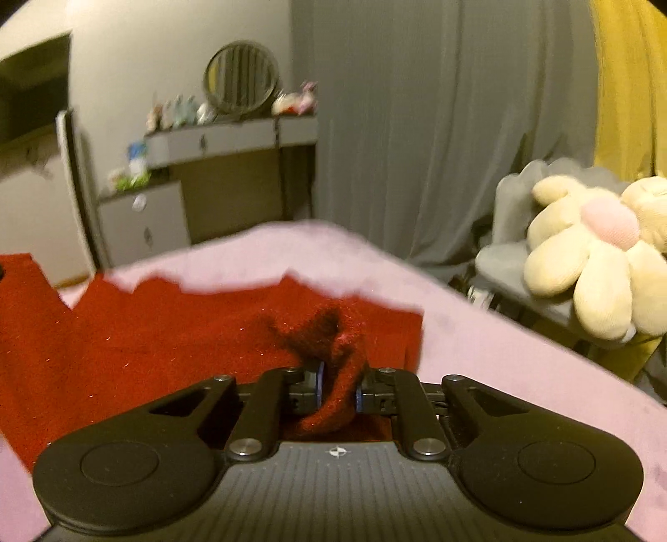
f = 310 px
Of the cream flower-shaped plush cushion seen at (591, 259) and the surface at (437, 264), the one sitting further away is the surface at (437, 264).
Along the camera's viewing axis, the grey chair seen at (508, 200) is 28.7 inches out.
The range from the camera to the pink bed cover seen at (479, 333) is 14.0 inches.
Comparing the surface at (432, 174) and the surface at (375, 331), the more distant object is the surface at (432, 174).
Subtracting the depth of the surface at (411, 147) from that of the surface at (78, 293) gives -26.6 inches.
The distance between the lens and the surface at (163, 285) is 15.1 inches.
